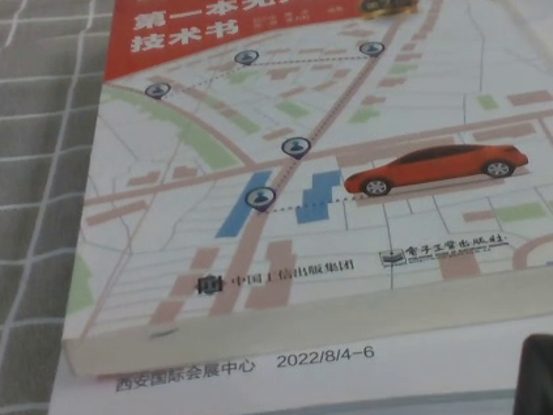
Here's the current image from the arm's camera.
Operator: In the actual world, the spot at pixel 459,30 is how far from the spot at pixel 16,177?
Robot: 211mm
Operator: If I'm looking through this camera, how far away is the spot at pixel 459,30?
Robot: 319mm
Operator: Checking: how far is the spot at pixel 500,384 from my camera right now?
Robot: 210mm
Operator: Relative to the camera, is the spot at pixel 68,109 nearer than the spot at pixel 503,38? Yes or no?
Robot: No
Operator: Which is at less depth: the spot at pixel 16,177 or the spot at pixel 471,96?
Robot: The spot at pixel 471,96
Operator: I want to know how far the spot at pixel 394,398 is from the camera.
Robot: 209mm
